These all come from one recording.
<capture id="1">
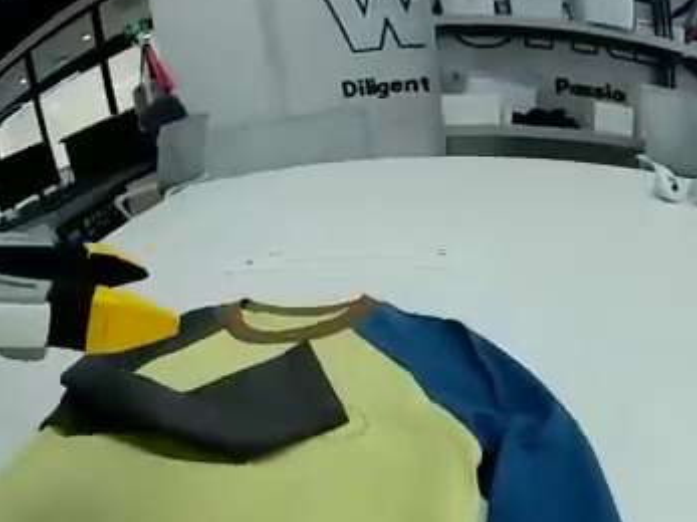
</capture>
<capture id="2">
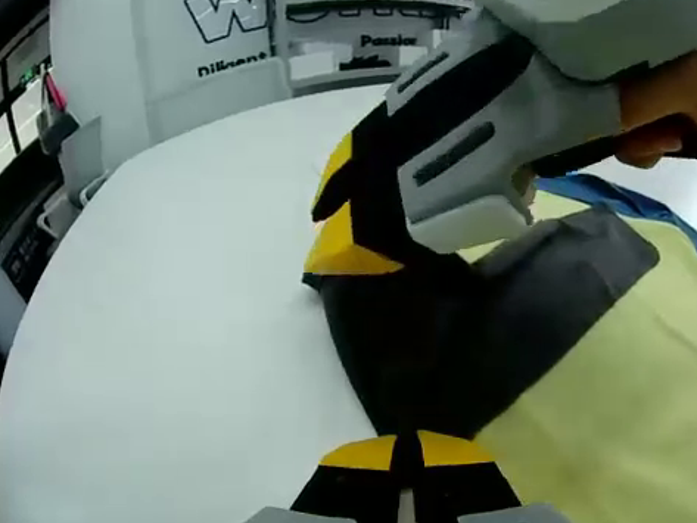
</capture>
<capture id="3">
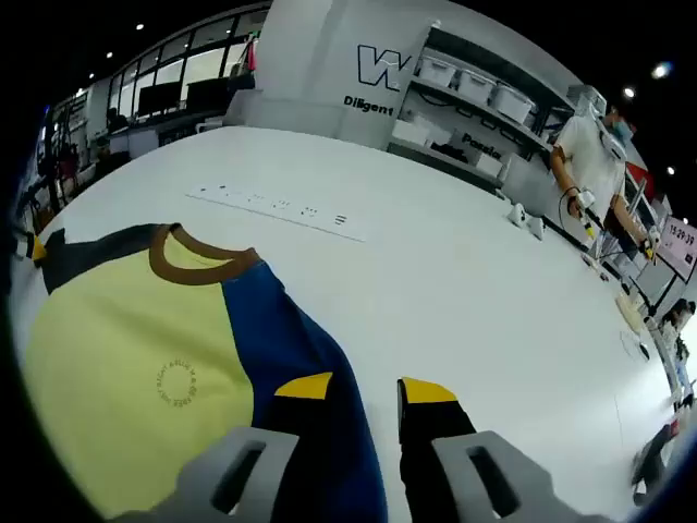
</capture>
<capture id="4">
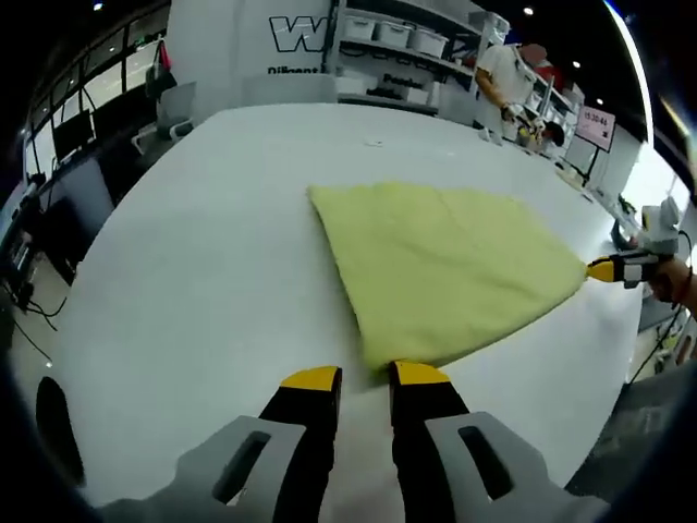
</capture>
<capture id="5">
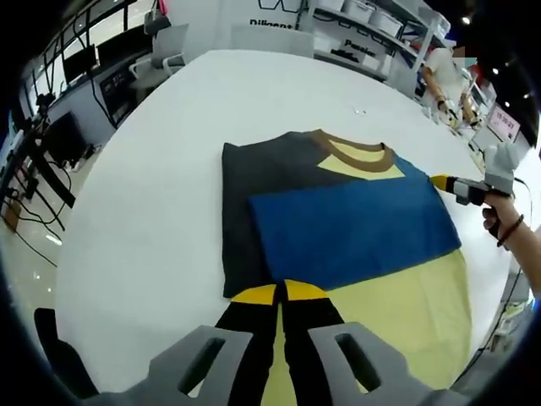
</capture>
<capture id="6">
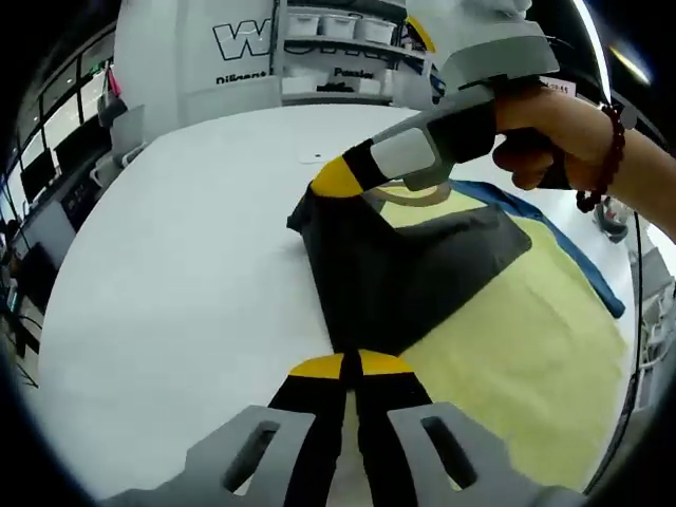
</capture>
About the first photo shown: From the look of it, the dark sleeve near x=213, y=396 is 28.1cm from the camera.
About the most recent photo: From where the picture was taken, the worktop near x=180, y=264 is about 16.2cm away.
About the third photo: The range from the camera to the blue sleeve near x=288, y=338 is 14.6cm.
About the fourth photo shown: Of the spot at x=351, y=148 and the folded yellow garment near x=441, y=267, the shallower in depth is the folded yellow garment near x=441, y=267.
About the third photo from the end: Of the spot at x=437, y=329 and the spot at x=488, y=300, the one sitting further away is the spot at x=488, y=300.
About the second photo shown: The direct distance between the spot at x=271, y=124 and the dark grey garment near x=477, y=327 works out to 55.6cm.
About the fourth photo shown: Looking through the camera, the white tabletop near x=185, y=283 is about 14.9cm away.
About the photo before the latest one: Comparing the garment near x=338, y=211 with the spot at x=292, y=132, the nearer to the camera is the garment near x=338, y=211.
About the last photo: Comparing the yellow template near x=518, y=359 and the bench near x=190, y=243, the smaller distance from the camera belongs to the yellow template.
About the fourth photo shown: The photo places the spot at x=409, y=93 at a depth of 183.4cm.
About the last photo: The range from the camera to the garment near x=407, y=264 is 16.9cm.
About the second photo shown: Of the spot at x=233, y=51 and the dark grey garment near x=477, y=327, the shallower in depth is the dark grey garment near x=477, y=327.
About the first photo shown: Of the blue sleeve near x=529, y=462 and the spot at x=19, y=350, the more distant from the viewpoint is the blue sleeve near x=529, y=462.
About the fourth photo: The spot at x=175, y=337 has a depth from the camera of 11.8cm.
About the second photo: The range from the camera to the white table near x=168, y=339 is 17.5cm.
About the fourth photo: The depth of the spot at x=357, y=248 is 18.6cm.
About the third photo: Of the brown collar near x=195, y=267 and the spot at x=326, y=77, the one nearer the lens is the brown collar near x=195, y=267.
